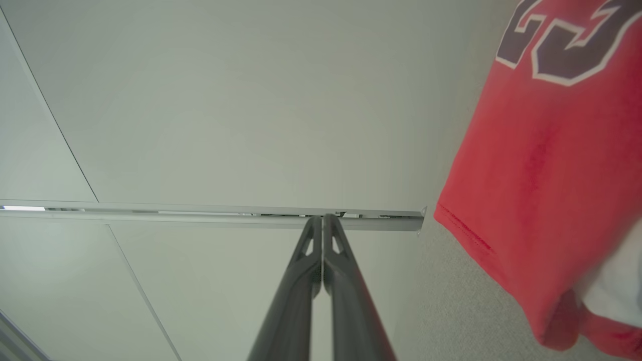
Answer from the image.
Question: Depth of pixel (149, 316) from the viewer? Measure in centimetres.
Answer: That's 111 cm.

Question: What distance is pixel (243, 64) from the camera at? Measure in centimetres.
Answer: Roughly 58 cm from the viewpoint.

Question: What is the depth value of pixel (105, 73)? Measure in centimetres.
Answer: Pixel (105, 73) sits about 61 cm away.

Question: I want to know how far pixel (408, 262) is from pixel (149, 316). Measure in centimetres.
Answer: About 116 cm, straight-line.

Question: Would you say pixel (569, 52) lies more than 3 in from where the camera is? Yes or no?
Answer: yes

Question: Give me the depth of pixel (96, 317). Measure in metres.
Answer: Maybe 1.16 m.

